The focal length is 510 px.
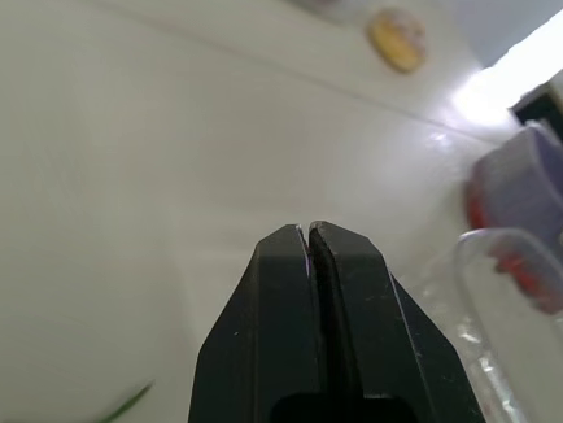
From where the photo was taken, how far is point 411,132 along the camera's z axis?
20.16 inches

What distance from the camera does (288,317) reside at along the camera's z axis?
0.216ft

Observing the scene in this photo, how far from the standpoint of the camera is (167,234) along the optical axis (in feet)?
0.727

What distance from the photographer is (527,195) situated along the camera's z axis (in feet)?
1.407

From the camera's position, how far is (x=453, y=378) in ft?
0.208

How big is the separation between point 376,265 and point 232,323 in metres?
0.023

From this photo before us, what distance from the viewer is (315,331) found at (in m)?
0.065

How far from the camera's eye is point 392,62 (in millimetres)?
561

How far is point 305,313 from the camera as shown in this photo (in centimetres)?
6.7

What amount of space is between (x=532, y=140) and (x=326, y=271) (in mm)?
452

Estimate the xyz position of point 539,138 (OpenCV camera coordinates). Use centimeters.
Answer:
(26.1, -7.4, 52.5)

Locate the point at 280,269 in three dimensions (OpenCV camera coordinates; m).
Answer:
(0.000, 0.008, 0.074)

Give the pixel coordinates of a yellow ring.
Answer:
[396,36]

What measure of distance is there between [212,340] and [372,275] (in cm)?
2.4
